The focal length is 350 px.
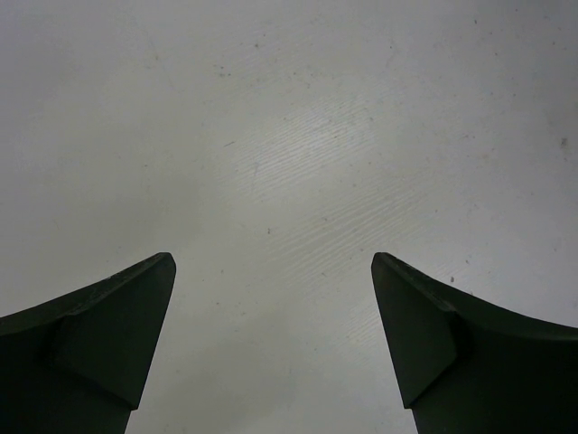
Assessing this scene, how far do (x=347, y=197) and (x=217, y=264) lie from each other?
135 millimetres

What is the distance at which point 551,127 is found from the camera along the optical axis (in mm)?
372

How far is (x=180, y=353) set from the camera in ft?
0.993

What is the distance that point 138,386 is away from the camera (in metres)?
0.115

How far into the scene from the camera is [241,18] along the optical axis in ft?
1.064

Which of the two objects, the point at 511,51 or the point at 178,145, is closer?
the point at 178,145

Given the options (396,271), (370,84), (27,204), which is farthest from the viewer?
(370,84)

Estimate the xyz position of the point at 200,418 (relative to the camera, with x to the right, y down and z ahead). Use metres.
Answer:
(-0.070, 0.170, 0.303)

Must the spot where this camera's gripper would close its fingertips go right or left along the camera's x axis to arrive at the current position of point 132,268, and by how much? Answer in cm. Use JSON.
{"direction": "left", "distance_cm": 4.7}

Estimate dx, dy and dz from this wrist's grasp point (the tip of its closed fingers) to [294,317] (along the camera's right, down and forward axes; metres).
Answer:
(0.016, 0.070, 0.170)

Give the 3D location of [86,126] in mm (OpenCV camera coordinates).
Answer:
(-168, -82, 299)

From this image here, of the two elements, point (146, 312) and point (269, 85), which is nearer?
point (146, 312)

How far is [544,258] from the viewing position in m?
0.363

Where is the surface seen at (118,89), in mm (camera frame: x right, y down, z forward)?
(-143, -115, 305)

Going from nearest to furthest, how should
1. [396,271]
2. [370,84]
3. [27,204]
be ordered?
[396,271]
[27,204]
[370,84]

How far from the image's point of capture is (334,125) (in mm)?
334

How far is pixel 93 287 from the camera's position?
0.342ft

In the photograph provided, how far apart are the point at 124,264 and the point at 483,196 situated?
1.147 feet

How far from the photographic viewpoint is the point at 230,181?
0.316 meters

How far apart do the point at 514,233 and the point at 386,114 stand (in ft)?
0.594

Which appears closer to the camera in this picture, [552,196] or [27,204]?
[27,204]

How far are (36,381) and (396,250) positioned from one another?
31.1 cm

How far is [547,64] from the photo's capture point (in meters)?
0.374

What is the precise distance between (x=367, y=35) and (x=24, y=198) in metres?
0.343

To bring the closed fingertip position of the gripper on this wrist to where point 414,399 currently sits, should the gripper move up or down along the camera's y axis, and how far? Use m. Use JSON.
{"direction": "down", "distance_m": 0.036}

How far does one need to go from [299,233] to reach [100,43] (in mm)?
241

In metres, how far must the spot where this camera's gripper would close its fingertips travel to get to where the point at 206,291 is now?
0.176
